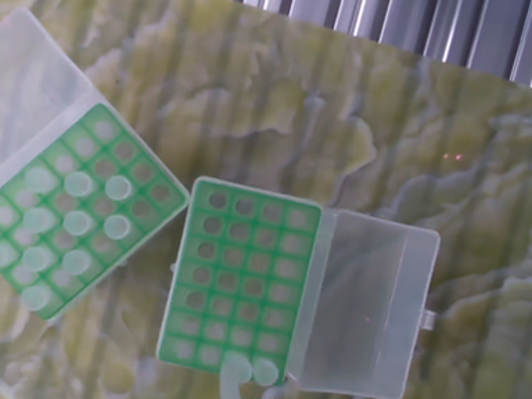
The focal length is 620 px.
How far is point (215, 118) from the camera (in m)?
0.535
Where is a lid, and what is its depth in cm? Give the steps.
Location: (365, 315)
Edges: (346, 392), (386, 221)
Apparent size = √((386 − 346)² + (392 − 221)²) = 176 px
Real size ≈ 14.0 cm
Distance = focal length × real size / apparent size = 620 × 14.0 / 176 = 49.3 cm
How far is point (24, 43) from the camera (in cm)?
51.3
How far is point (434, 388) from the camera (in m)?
0.555
